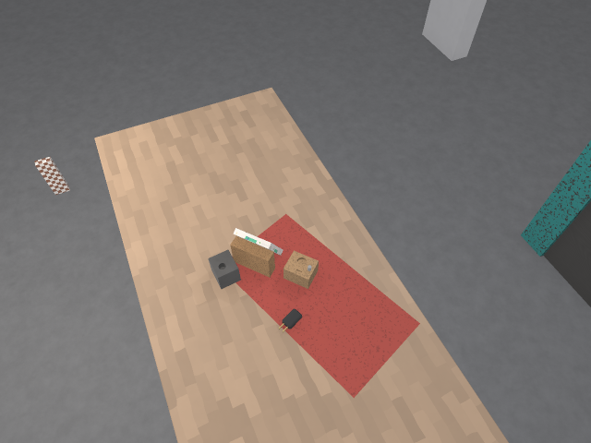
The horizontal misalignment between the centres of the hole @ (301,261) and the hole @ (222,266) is 20.8 cm.
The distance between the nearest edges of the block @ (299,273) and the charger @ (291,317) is 7.1 cm.
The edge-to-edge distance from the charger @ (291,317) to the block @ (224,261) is 16.4 cm.
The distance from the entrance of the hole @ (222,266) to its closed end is 1.9 cm.
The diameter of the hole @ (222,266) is 2.0 cm.
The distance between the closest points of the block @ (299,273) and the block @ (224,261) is 11.5 cm.
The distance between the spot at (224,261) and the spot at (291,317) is 22.6 cm.
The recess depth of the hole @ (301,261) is 0.8 cm.
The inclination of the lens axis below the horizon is 54 deg.
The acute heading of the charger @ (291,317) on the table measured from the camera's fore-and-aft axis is 43 deg.
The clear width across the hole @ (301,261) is 2.5 cm.
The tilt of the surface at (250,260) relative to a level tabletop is 90 deg.
